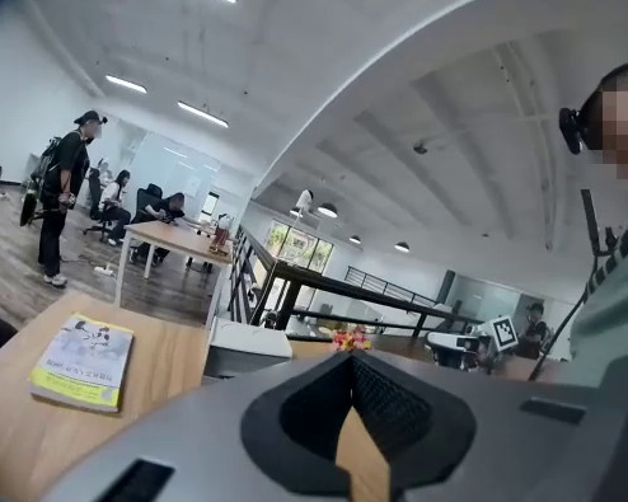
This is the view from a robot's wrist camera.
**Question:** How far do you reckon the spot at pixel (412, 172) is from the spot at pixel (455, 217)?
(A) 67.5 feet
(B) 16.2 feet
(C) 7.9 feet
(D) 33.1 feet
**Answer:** C

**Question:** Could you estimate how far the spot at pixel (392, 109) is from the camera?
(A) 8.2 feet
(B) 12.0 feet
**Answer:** A

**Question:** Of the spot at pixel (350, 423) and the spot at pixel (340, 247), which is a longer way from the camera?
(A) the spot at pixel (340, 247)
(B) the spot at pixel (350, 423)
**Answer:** A

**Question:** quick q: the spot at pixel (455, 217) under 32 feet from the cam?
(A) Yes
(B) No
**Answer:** A

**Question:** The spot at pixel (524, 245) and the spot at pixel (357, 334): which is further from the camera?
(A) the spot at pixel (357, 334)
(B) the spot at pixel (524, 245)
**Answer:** B

